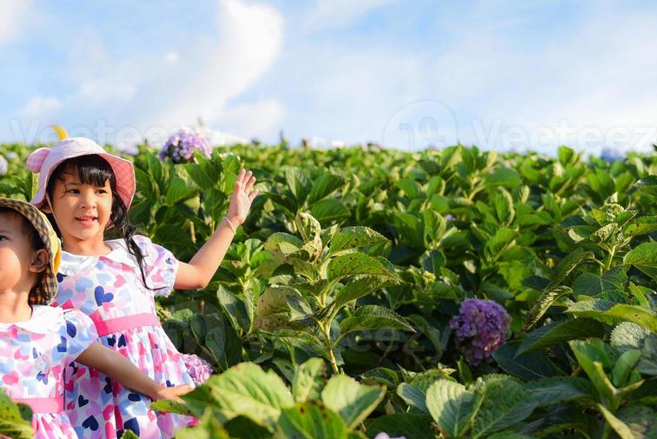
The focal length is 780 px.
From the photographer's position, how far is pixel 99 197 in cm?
310

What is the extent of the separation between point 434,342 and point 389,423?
1.47m

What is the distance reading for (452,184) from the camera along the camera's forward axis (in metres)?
5.59

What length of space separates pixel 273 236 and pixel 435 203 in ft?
5.18

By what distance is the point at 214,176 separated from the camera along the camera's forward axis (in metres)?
3.90

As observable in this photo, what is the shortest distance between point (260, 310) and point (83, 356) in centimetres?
62

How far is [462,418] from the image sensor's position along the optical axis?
5.87 ft

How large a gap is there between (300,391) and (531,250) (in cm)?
280

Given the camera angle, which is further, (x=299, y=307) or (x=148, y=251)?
(x=148, y=251)

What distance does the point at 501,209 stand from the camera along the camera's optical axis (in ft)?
14.4

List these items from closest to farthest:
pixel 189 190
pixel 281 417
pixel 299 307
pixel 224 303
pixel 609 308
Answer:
pixel 281 417 → pixel 609 308 → pixel 299 307 → pixel 224 303 → pixel 189 190

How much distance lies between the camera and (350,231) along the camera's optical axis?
2827 mm

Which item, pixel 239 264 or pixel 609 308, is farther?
pixel 239 264

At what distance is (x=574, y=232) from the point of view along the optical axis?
137 inches

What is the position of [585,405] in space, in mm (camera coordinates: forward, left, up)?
(2128, -650, -472)

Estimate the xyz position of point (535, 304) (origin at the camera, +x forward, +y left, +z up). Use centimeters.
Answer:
(341, -85, -35)

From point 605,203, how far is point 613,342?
1515 mm

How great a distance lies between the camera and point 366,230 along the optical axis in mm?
2886

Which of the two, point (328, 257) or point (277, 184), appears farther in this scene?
point (277, 184)

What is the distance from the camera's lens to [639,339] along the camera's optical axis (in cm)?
206

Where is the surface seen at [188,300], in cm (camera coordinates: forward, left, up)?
(377, 68, -39)

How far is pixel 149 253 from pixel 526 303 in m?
1.92

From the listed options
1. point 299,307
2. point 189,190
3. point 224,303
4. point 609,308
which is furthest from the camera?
point 189,190
